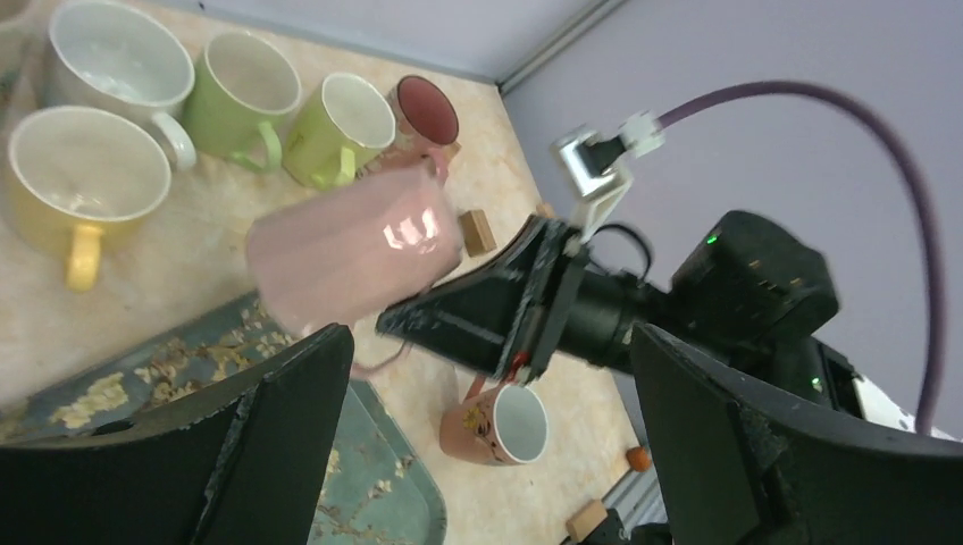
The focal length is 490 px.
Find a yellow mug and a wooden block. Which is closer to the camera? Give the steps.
Yellow mug: pixel (89, 170), depth ≈ 35.1 cm
Wooden block: pixel (476, 229), depth ≈ 68.0 cm
Compare the depths: 35.1 < 68.0
Answer: yellow mug
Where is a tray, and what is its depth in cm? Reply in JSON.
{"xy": [379, 502], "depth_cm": 46.6}
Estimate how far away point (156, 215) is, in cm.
41.9
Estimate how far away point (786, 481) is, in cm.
7.2
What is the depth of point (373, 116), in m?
0.504
